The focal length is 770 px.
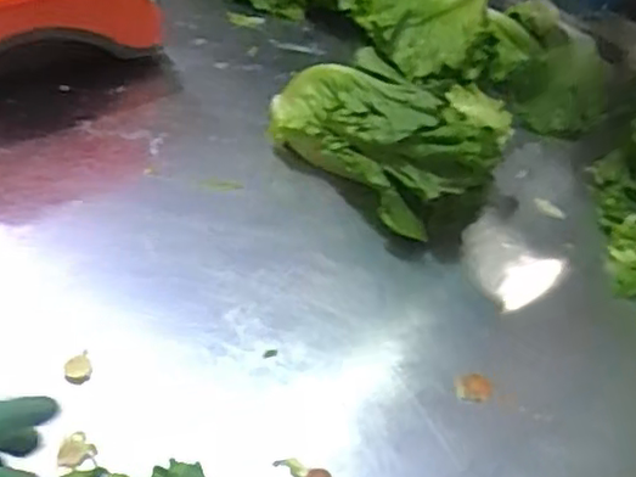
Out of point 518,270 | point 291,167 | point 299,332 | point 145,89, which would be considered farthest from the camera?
point 145,89

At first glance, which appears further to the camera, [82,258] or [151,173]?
[151,173]

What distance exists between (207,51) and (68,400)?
18.32 inches

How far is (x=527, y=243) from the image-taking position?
67.6 centimetres

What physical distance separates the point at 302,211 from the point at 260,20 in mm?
355

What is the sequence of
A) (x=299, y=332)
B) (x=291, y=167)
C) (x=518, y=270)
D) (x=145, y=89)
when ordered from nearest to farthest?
(x=299, y=332) → (x=518, y=270) → (x=291, y=167) → (x=145, y=89)

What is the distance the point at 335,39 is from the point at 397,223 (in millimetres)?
310

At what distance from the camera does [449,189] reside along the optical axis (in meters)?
0.650

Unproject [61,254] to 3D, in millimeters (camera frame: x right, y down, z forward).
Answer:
(-201, 13, 615)

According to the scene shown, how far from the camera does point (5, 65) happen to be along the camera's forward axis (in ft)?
2.463

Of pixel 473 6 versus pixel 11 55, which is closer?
pixel 11 55

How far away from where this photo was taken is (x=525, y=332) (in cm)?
59.8

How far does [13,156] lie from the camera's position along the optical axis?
0.707 m

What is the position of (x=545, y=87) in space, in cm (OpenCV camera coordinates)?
(25.2, -16.8, 84.8)

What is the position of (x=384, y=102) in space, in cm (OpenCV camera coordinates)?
(5.9, -11.9, 67.7)

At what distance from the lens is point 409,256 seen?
640 mm

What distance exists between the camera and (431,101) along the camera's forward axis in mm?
664

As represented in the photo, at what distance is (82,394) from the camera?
525mm

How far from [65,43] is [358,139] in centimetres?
30.9

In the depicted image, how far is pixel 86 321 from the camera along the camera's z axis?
1.854ft

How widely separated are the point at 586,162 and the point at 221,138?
1.174 feet

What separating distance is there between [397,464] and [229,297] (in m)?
0.181

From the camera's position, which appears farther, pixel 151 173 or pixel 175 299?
pixel 151 173
